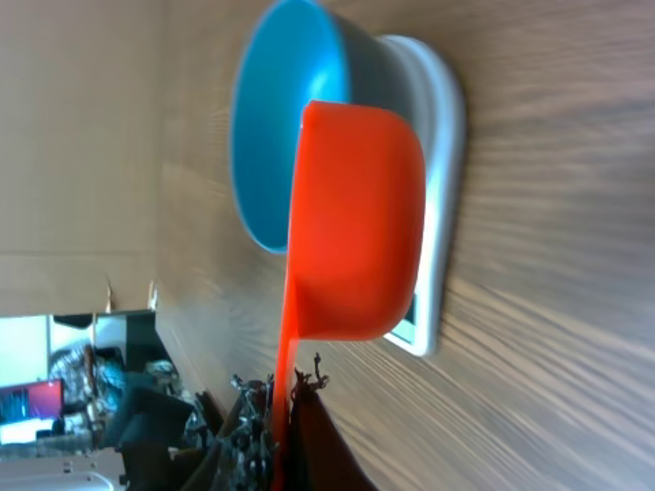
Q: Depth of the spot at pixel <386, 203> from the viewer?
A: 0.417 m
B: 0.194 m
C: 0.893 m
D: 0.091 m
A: D: 0.091 m
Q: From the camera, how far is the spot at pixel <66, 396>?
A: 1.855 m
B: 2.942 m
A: B: 2.942 m
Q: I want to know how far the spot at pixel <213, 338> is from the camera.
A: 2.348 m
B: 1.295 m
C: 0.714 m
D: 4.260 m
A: C: 0.714 m
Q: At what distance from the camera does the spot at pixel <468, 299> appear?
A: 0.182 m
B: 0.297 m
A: B: 0.297 m
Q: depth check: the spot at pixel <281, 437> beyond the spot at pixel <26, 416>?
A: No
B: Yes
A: A: No
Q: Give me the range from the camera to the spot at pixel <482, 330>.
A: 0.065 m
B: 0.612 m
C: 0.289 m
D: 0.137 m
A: C: 0.289 m
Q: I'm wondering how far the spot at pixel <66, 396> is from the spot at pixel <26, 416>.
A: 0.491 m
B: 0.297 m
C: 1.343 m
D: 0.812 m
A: B: 0.297 m
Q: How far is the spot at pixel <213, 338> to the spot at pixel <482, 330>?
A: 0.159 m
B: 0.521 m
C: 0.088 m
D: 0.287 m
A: B: 0.521 m
